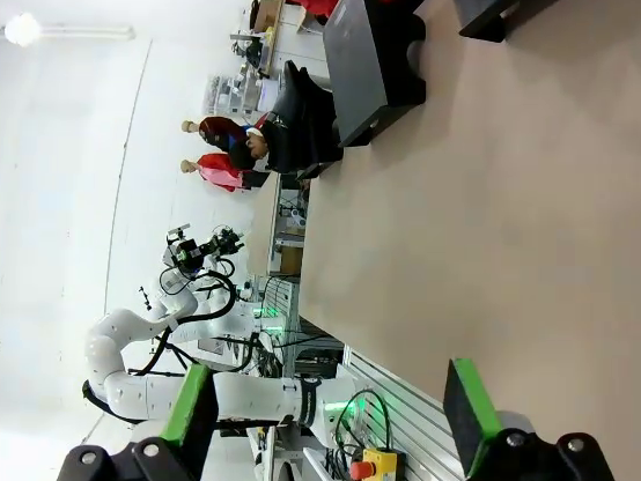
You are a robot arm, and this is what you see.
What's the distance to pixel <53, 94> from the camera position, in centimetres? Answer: 441.9 centimetres from the camera.
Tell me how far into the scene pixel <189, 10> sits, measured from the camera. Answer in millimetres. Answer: 4654 millimetres or so.
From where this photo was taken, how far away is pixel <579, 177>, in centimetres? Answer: About 29.0 centimetres from the camera.
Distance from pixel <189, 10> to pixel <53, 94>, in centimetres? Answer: It comes to 205.0 centimetres.
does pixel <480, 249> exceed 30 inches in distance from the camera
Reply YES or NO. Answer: NO
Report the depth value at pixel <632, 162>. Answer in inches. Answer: 9.3 inches, roughly.
